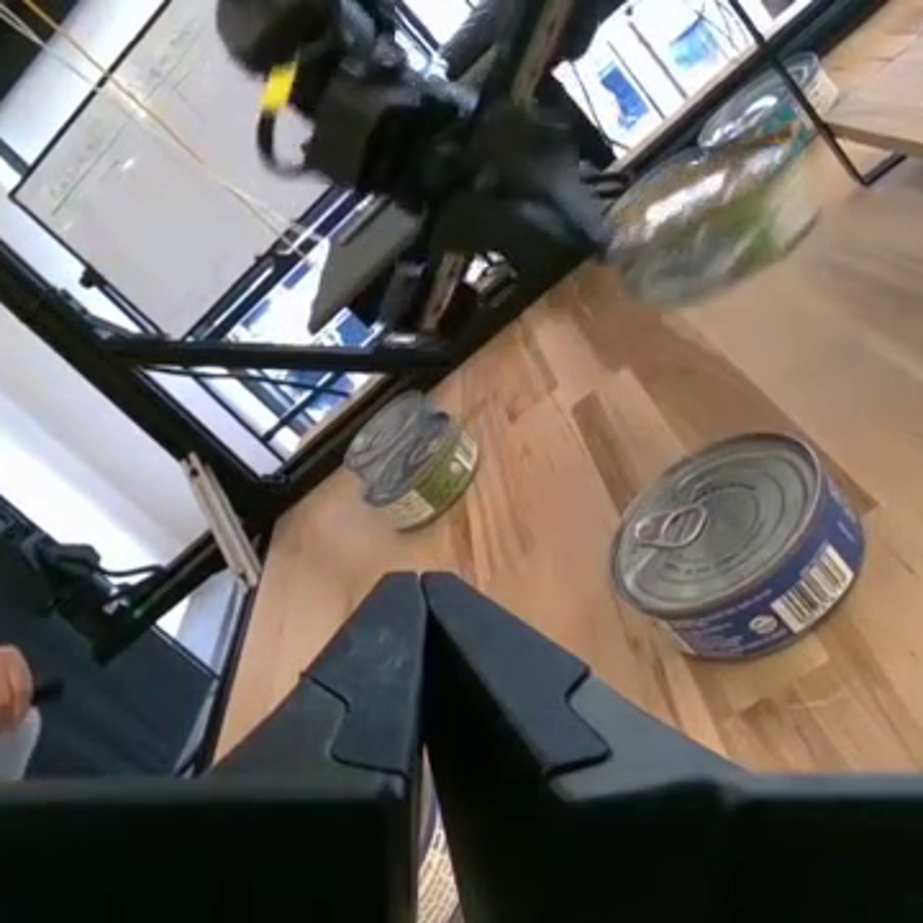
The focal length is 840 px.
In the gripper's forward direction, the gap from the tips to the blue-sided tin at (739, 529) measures 6.8 in.
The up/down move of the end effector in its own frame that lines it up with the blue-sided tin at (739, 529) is 2.7 in down.
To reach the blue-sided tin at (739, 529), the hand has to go right.
